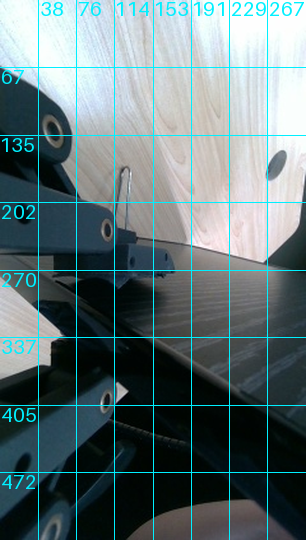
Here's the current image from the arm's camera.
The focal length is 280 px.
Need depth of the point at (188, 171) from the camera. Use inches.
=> 13 inches, roughly.
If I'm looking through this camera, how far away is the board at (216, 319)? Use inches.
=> About 3 inches from the camera.
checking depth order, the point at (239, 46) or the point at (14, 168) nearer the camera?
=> Going with the point at (14, 168).
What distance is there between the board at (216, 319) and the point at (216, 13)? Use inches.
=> Just about 12 inches.
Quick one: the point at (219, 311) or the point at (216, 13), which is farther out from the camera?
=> the point at (216, 13)
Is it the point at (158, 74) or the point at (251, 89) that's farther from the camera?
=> The point at (251, 89) is the more distant one.
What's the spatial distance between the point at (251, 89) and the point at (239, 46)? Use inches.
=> I'd say 2 inches.
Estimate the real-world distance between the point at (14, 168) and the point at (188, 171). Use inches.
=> Around 12 inches, point to point.
